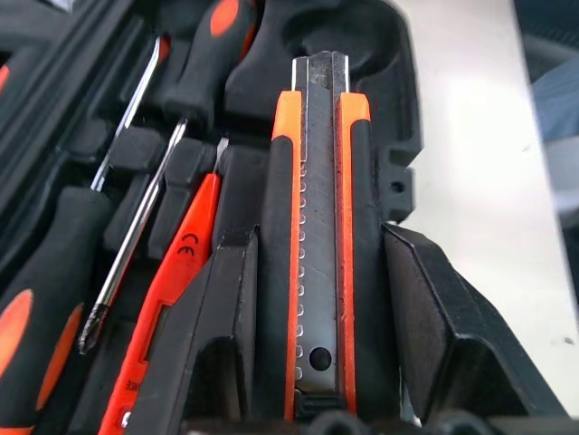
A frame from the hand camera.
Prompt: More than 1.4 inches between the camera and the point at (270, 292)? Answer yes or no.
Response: yes

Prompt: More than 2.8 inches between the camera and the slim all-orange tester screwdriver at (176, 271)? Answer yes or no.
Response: yes

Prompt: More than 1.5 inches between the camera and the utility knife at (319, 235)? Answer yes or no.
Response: yes

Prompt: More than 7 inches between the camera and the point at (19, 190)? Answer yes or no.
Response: no

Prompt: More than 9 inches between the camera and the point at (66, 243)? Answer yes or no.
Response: no

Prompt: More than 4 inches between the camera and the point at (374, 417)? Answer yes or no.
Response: no

